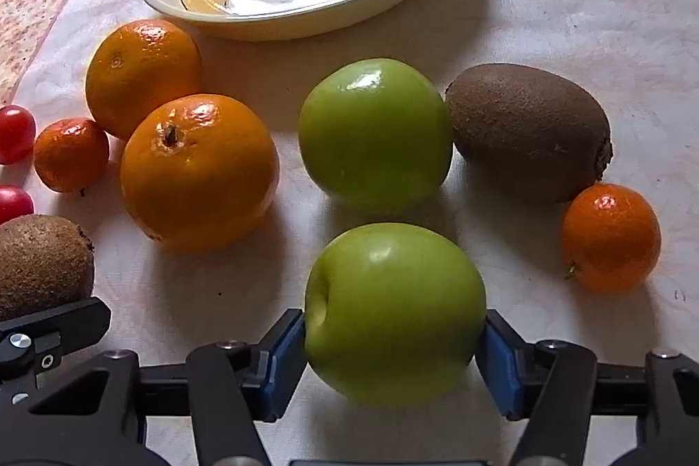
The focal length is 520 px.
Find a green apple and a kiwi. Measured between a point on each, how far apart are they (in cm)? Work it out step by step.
Green apple: pixel (393, 305), depth ≈ 11.7 cm
Kiwi: pixel (527, 127), depth ≈ 17.6 cm
Offset across the image ≈ 6.9 cm
Depth offset = 17.6 - 11.7 = 5.9 cm
Distance = √(offset across the image² + depth offset²) = √(6.9² + 5.9²) = 9.1 cm
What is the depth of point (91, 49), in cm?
28.1
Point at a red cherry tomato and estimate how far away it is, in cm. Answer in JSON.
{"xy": [8, 136], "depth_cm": 22.7}
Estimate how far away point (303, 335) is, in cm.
12.4
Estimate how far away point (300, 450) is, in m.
0.160
